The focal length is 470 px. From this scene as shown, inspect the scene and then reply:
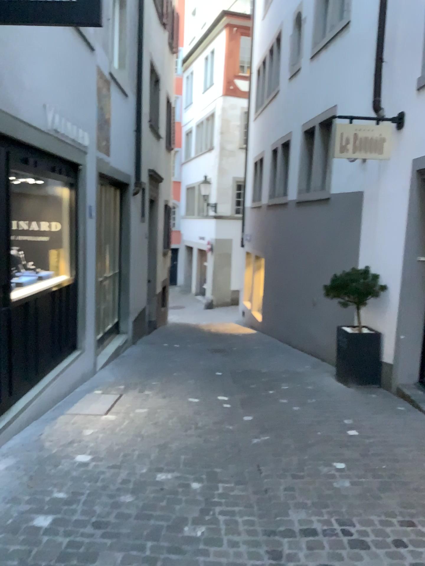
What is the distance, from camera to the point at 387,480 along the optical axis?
10.3 feet

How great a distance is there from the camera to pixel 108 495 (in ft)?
9.05

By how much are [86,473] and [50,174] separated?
8.92 feet

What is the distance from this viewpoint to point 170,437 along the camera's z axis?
380 cm

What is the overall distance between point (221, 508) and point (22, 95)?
3192 mm

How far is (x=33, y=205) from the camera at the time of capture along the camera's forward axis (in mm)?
4008

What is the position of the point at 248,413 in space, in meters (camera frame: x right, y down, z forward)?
(0.35, 1.32, 4.58)

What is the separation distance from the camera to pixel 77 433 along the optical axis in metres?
3.72

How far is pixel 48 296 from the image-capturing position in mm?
4441

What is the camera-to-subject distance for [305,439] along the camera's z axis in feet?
12.7

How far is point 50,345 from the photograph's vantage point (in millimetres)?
4605

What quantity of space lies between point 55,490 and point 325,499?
1.60 metres

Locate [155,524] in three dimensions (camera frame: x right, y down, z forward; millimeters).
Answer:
(-297, 1296, 2486)

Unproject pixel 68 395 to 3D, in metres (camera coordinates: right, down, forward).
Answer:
(-1.44, 1.20, 4.80)

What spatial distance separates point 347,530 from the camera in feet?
8.23

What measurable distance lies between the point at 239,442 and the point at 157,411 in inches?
39.2
